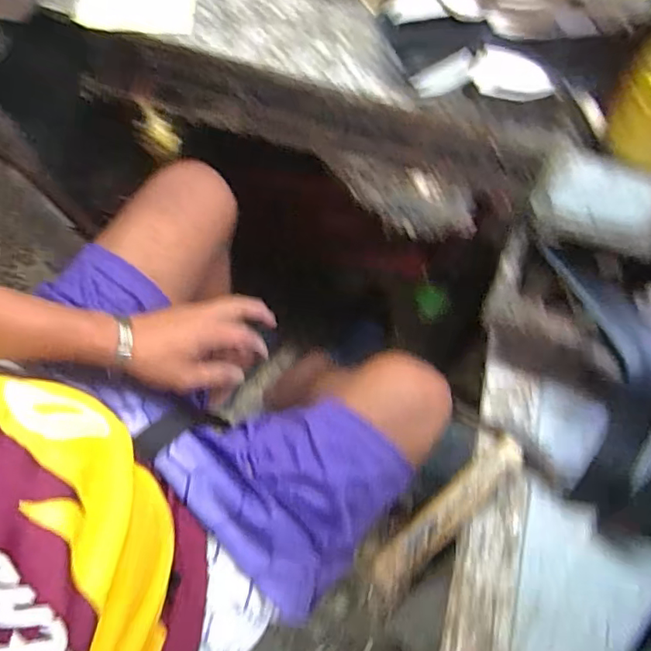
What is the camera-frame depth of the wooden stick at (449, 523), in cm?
55.4
